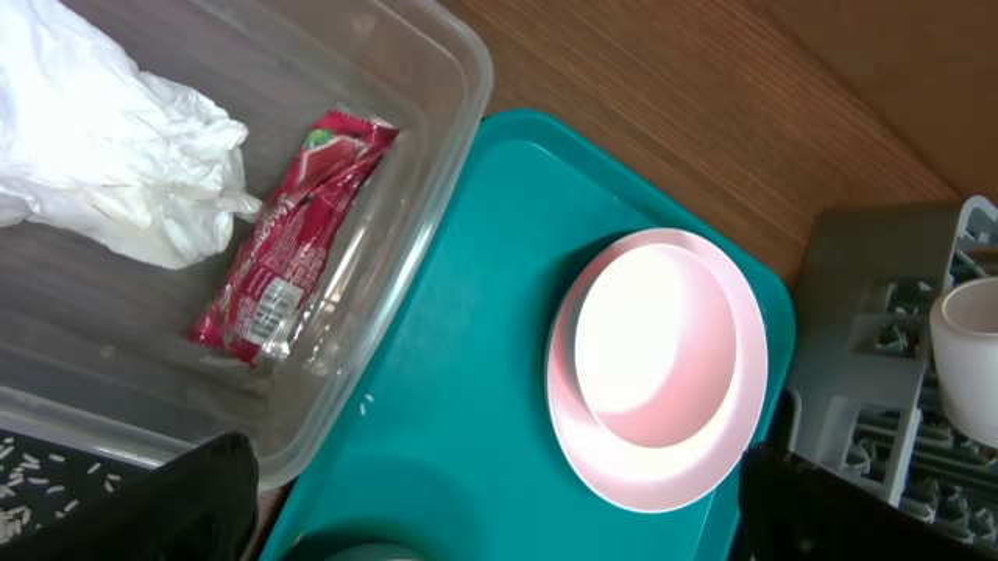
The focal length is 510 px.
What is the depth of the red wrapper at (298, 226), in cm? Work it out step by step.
Actual size ≈ 13.3 cm
Endpoints: (233, 354), (355, 115)
Size in the image = √((355 − 233)² + (354 − 115)²) = 268 px
Depth = focal length × actual size / size in the image = 510 × 13.3 / 268 = 25.3 cm
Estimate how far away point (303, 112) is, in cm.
26.2
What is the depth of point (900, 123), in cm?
47.3
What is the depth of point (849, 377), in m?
0.356
